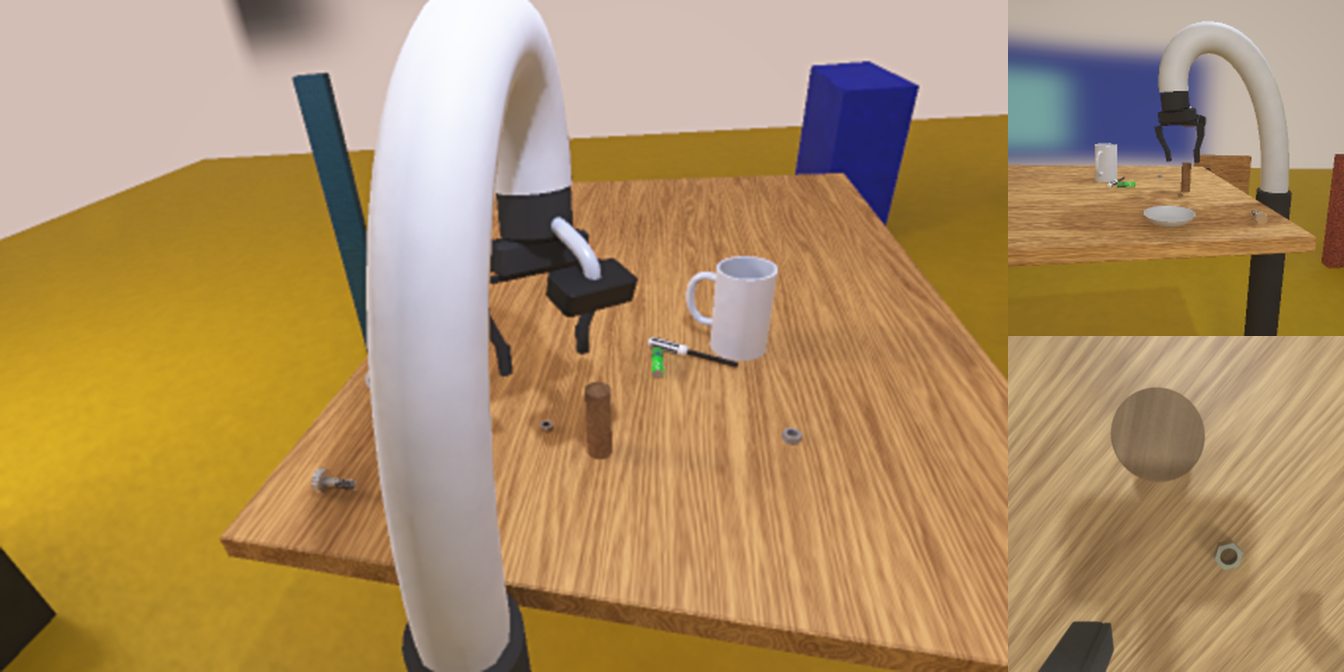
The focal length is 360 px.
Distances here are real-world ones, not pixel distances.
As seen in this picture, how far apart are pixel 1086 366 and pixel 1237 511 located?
98 mm

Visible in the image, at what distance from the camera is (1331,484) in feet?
0.58

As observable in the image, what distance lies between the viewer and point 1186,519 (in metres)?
0.18

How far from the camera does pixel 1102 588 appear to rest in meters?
0.19

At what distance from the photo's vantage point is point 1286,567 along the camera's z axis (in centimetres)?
18.7

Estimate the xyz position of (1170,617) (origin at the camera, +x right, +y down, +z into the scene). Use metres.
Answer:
(-0.003, 0.061, 0.194)

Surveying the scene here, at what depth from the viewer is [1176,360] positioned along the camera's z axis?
0.552ft

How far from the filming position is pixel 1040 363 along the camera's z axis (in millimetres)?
171

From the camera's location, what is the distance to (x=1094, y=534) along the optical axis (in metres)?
0.19

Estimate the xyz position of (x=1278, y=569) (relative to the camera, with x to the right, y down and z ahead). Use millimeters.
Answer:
(55, 35, 187)

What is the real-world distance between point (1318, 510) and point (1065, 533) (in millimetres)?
129

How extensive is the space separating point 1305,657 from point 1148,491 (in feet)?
0.42

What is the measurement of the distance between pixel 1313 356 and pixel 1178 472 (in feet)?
0.36

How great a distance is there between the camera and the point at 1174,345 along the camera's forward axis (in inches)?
6.57

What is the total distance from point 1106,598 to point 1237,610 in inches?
2.73

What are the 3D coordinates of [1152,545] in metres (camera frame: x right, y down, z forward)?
(-0.012, 0.021, 0.187)

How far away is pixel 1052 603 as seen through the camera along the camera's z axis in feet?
0.64
